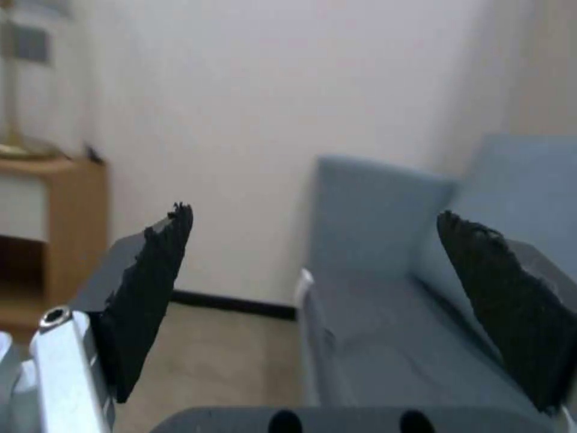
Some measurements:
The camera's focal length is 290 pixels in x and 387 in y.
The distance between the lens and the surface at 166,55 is 113.0 centimetres.
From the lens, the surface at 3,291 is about 101.3 centimetres away.
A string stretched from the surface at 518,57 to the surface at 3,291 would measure 204.5 centimetres.
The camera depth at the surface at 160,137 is 117.2 centimetres.
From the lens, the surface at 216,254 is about 124.6 centimetres away.
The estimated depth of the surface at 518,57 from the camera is 116.9 centimetres.
